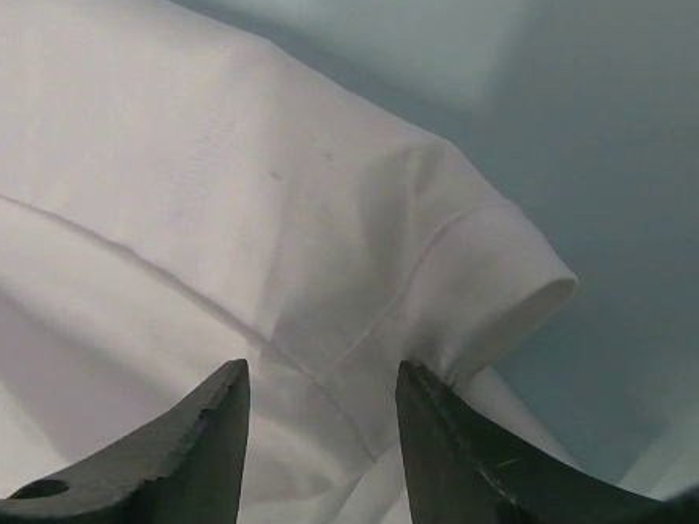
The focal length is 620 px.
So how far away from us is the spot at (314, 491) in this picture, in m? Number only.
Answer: 0.162
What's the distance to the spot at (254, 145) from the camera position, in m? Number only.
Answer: 0.140
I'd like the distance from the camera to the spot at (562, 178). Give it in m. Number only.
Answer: 0.120
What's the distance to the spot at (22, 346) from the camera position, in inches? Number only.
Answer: 7.6
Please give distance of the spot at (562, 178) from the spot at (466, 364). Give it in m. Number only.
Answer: 0.042
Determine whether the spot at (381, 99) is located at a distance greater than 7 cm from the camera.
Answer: yes
